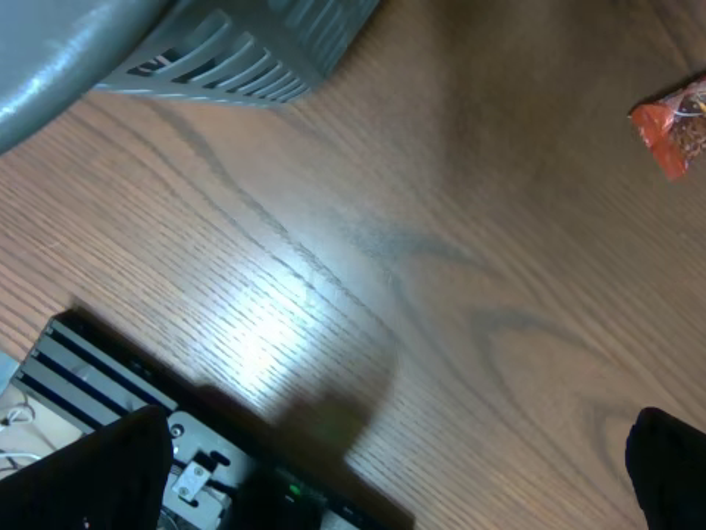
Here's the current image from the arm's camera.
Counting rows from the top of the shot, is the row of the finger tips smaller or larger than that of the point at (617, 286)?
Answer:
Larger
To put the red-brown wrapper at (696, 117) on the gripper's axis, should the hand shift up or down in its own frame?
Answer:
Up
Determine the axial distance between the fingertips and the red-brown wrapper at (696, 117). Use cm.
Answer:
24.5 cm
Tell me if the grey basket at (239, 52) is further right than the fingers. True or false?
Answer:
False
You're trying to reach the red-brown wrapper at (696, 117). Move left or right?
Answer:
Right
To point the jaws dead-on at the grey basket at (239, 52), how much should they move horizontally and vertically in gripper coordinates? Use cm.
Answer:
Left by 4.7 cm, up by 6.7 cm
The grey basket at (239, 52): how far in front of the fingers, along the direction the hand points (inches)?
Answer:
3.4 in
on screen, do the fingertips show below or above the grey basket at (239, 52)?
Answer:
Below
